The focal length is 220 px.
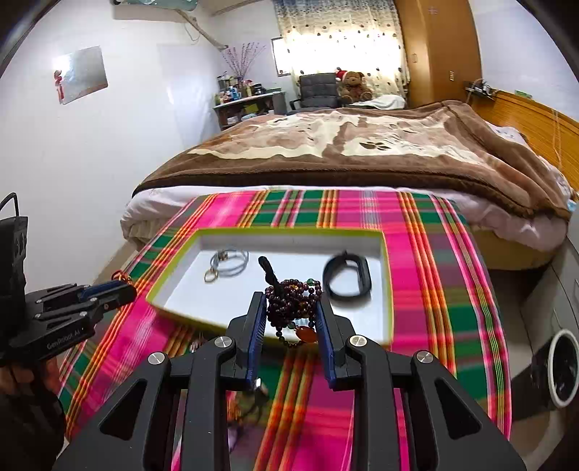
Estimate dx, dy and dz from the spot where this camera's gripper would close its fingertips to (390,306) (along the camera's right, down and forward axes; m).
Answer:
(0.092, 0.021, 0.053)

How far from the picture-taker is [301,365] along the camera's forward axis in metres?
0.185

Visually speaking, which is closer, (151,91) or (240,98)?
(151,91)

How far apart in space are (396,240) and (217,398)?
294mm

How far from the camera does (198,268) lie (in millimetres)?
309

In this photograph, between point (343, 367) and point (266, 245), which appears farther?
point (266, 245)

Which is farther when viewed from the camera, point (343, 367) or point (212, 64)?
point (212, 64)

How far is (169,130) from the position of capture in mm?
1545

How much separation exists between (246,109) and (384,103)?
59.99 inches

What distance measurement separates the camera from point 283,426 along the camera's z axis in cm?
14.1

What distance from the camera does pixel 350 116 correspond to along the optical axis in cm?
131.4

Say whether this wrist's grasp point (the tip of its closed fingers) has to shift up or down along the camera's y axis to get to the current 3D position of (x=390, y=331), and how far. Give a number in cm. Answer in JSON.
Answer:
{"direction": "down", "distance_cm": 3.7}

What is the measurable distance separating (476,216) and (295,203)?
46.9 centimetres

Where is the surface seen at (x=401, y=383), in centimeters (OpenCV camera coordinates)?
(4.1, 5.1, 6.1)

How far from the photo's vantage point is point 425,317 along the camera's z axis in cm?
19.2

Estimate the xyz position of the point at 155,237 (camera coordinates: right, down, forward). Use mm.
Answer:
(-271, -12, 398)

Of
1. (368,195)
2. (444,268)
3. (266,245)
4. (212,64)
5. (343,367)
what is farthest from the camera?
(212,64)

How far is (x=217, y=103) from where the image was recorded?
2088 millimetres

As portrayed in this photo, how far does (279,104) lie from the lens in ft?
6.944

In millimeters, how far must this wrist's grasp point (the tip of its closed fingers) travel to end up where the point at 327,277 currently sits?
122

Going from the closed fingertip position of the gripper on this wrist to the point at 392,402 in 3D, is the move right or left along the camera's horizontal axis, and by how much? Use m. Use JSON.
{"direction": "right", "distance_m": 0.029}

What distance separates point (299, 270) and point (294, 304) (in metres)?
0.163

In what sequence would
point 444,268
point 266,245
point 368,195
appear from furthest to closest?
point 368,195 > point 266,245 > point 444,268

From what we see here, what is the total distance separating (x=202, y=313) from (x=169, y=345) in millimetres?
59

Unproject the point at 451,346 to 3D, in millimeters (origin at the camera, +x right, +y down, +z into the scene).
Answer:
(162, 101, 159)

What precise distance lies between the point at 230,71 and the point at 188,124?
104.2 centimetres

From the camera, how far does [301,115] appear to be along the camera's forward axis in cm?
148.3
